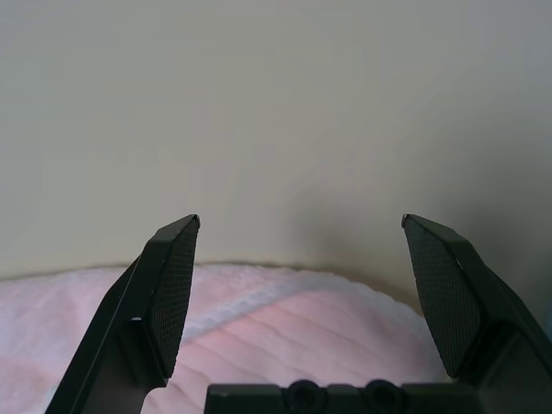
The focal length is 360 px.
How much distance separates the camera from the point at x=14, y=72, in m? -> 0.235 metres.
distance camera the point at x=120, y=79
[m] -> 0.232 metres.
What's the distance to the point at x=22, y=53 from the camera position, in m? -> 0.232 metres.
i need the depth for the point at x=109, y=107
[m] -> 0.236 metres.
Quick one: depth of the point at x=194, y=62, in m? -> 0.224 metres.
